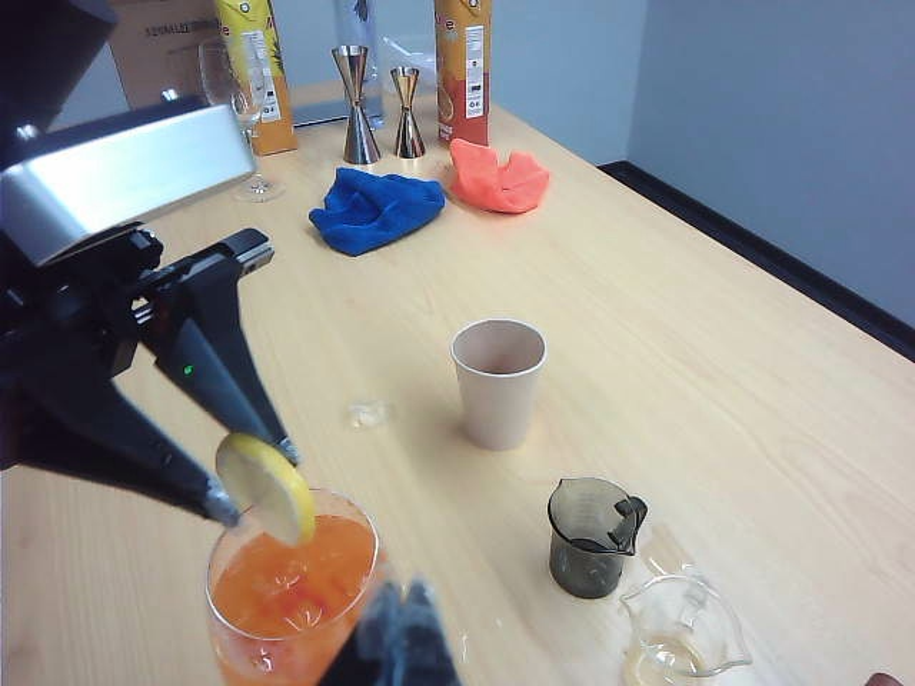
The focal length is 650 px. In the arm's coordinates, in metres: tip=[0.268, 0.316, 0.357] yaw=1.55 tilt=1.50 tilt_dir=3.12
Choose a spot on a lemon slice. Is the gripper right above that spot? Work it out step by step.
Lemon slice: at (269, 490)
Where the gripper would land: below the picture
Error right in the picture ≈ -0.067 m
Error up in the picture ≈ 0.113 m
Picture right, in the arm's axes = (cos(yaw), sin(yaw)) = (cos(1.55), sin(1.55)) = (0.021, 1.000)
Picture up, in the arm's axes = (-sin(yaw), cos(yaw)) = (-1.000, 0.021)
Move = error right × picture right + error up × picture up = -0.067 × (0.021, 1.000) + 0.113 × (-1.000, 0.021) = (-0.114, -0.065) m
Target = tip + move = (0.268, 0.316) + (-0.114, -0.065) = (0.154, 0.251) m
Distance to move = √((-0.114)² + (-0.065)²) = 0.131 m
Lined up (within 0.02 m)? 0.131 ≥ 0.02, so no
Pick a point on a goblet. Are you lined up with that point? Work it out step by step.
Goblet: at (288, 586)
Where the gripper would land: below the picture
Error right in the picture ≈ -0.061 m
Error up in the picture ≈ 0.097 m
Picture right, in the arm's axes = (cos(yaw), sin(yaw)) = (cos(1.55), sin(1.55)) = (0.021, 1.000)
Picture up, in the arm's axes = (-sin(yaw), cos(yaw)) = (-1.000, 0.021)
Move = error right × picture right + error up × picture up = -0.061 × (0.021, 1.000) + 0.097 × (-1.000, 0.021) = (-0.098, -0.059) m
Target = tip + move = (0.268, 0.316) + (-0.098, -0.059) = (0.170, 0.257) m
Distance to move = √((-0.098)² + (-0.059)²) = 0.114 m
Lined up (within 0.02 m)? 0.114 ≥ 0.02, so no
